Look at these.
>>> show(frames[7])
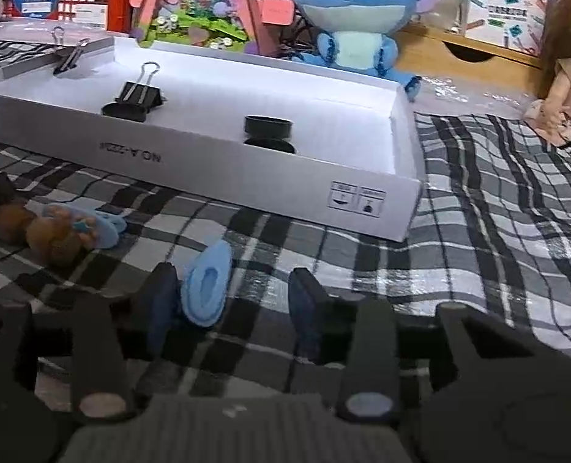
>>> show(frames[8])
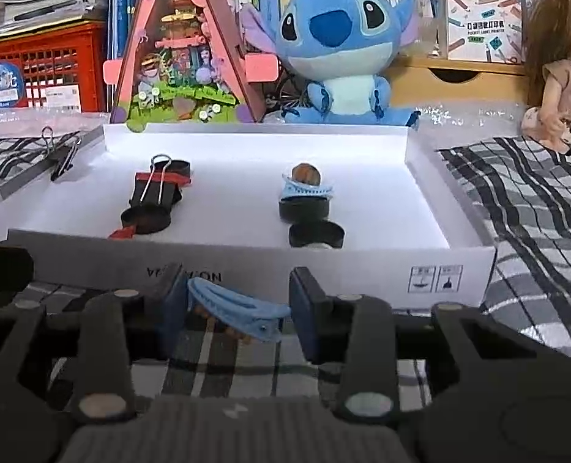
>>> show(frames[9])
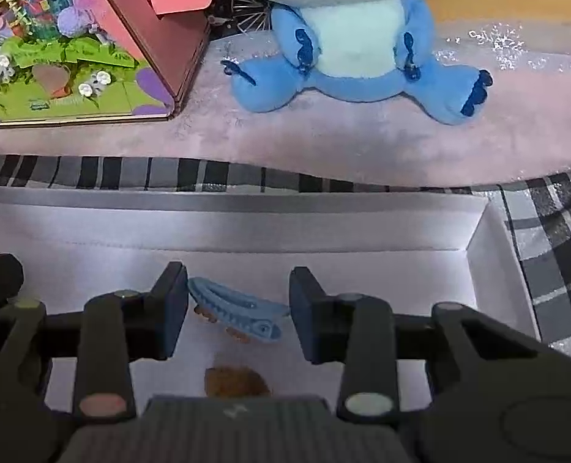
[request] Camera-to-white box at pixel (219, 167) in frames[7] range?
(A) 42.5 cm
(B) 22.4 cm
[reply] B
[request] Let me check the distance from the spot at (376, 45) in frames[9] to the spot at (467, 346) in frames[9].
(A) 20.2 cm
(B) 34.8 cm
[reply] A
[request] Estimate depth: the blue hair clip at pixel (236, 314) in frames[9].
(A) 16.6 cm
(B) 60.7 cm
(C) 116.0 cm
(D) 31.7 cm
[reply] A
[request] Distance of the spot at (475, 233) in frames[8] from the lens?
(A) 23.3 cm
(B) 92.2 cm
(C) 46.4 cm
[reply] A
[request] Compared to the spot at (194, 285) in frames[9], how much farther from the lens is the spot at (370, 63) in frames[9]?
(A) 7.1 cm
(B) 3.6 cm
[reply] A
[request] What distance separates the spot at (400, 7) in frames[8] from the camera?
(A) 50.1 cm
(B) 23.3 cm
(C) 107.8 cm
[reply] A
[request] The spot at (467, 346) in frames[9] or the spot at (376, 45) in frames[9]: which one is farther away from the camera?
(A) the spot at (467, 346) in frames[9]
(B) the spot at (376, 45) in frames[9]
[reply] B
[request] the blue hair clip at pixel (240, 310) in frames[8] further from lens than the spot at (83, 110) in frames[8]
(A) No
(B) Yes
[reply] A
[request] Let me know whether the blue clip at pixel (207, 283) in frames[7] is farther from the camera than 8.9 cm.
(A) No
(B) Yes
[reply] B
